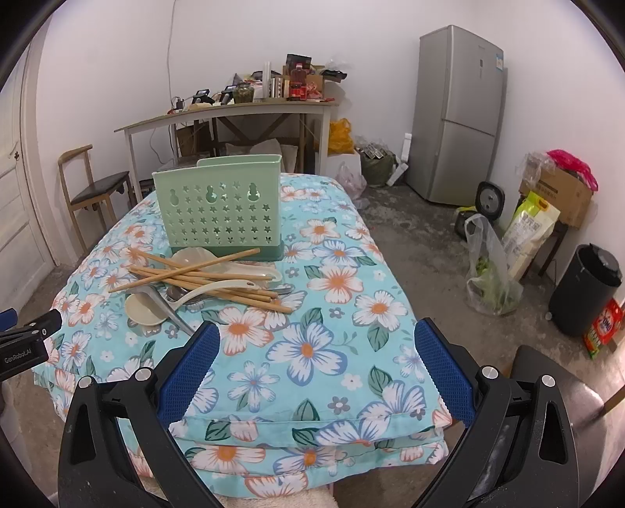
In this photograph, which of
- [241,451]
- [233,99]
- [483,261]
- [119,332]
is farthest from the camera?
[233,99]

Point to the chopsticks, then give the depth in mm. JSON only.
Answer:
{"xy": [203, 279], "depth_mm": 282}

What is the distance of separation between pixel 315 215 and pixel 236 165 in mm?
198

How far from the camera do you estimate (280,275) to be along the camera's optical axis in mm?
309

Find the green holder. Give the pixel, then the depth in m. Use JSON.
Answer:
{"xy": [219, 209], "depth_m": 0.298}

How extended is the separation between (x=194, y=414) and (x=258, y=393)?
6.4 centimetres

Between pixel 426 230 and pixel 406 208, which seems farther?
pixel 406 208

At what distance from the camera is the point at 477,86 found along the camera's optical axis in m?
1.209

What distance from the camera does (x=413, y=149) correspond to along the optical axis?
6.559 ft

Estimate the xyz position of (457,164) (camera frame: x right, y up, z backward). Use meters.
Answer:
(1.132, 0.762, -1.634)

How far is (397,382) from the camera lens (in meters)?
0.197

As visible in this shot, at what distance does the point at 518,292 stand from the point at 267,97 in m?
1.744

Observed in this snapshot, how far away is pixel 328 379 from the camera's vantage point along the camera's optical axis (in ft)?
0.650

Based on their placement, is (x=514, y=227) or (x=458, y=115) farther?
(x=458, y=115)

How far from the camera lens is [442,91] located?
4.447 feet

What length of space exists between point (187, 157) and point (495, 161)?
2.478 m

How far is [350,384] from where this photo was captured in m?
0.195

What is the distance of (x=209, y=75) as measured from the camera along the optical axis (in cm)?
165.0

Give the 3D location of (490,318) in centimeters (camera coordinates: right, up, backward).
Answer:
(77.9, -27.9, -87.0)
